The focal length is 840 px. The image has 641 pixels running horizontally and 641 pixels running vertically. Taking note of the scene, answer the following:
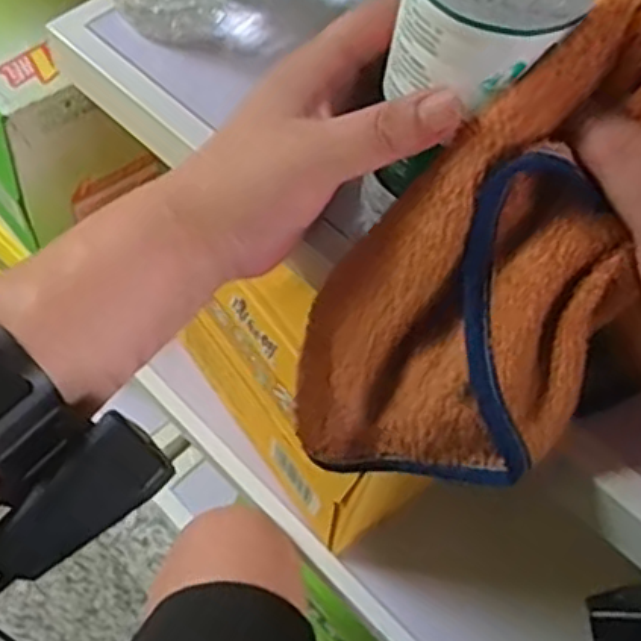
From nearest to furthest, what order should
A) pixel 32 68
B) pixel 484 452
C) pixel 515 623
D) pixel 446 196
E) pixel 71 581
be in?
1. pixel 446 196
2. pixel 484 452
3. pixel 32 68
4. pixel 515 623
5. pixel 71 581

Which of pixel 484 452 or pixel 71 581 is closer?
pixel 484 452

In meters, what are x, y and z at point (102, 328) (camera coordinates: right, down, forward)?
(-0.082, 0.003, 0.314)

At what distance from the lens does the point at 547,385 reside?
312 millimetres

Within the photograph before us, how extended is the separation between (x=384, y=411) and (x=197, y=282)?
101mm

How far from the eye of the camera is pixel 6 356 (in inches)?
11.71

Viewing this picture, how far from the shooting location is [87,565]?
111.2cm

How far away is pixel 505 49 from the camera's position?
0.901ft

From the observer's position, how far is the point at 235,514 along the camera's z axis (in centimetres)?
69.2

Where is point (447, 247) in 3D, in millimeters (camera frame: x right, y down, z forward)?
(46, -27, 311)

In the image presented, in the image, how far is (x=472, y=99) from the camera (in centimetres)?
28.6

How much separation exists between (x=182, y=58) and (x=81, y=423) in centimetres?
22.7

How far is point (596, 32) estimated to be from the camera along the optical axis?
27.1 cm

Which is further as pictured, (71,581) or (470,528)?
(71,581)

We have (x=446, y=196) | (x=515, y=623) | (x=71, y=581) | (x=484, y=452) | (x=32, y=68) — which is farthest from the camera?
(x=71, y=581)

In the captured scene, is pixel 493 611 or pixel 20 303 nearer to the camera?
pixel 20 303

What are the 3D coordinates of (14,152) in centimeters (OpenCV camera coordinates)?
(-23.7, -13.0, 63.7)

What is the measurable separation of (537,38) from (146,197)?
15.4 cm

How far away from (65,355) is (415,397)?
0.139 metres

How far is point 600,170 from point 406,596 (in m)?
0.679

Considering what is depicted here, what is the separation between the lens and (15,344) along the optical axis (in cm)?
30.0

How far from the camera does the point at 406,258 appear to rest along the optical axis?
320 mm

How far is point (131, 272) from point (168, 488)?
87.8 centimetres
